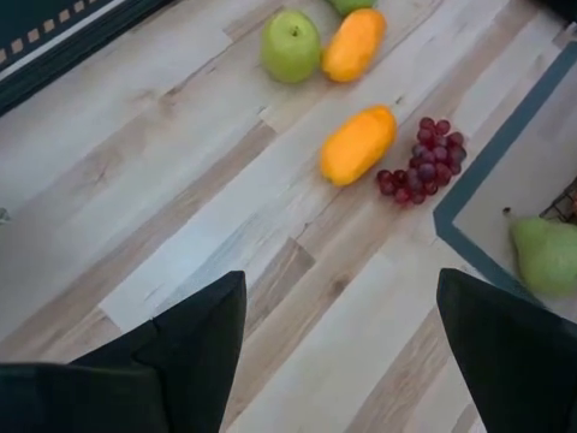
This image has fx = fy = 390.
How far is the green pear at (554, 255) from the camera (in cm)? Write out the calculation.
Actual size ≈ 7.9 cm
Opposite edges: (554, 221), (554, 295)
Size in pixels = 295 - 221 = 74 px
Distance = focal length * actual size / size in pixels = 390 * 7.9 / 74 = 41.6 cm
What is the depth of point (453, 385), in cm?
41.3
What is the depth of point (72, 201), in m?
0.405
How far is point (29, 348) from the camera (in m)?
0.360
